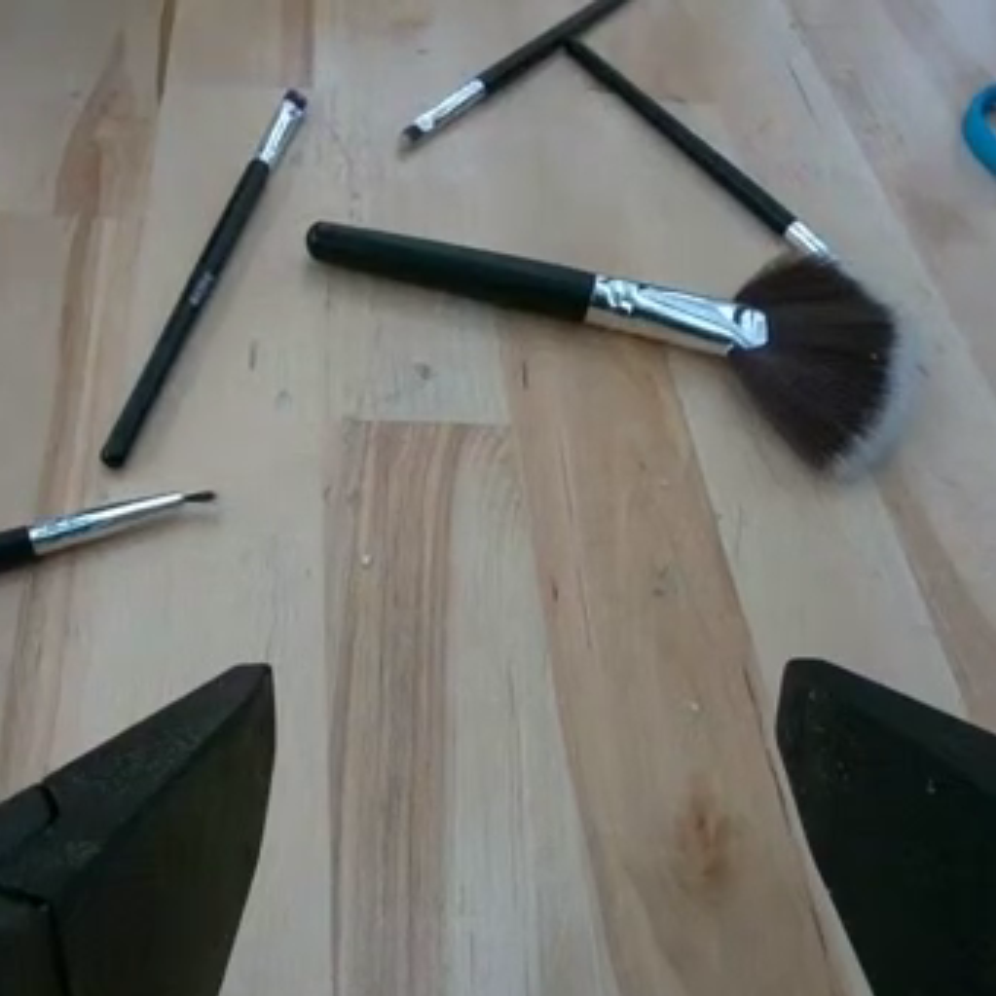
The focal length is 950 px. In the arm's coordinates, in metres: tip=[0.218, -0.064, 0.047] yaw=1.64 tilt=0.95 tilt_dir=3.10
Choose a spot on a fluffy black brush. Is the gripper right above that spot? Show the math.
Fluffy black brush: pixel (801, 334)
Going straight down, the gripper lands at: (452, 847)
Gap right in the picture ≈ 0.086 m
Gap up in the picture ≈ 0.122 m
Picture right, in the arm's axes = (cos(yaw), sin(yaw)) = (cos(1.64), sin(1.64)) = (-0.069, 0.998)
Picture up, in the arm's axes = (-sin(yaw), cos(yaw)) = (-0.998, -0.069)
Move = gap right × picture right + gap up × picture up = 0.086 × (-0.069, 0.998) + 0.122 × (-0.998, -0.069) = (-0.128, 0.077) m
Target = tip + move = (0.218, -0.064) + (-0.128, 0.077) = (0.090, 0.013) m
Distance to move = √((-0.128)² + 0.077²) = 0.149 m
Lined up (within 0.02 m)? 0.149 ≥ 0.02, so no
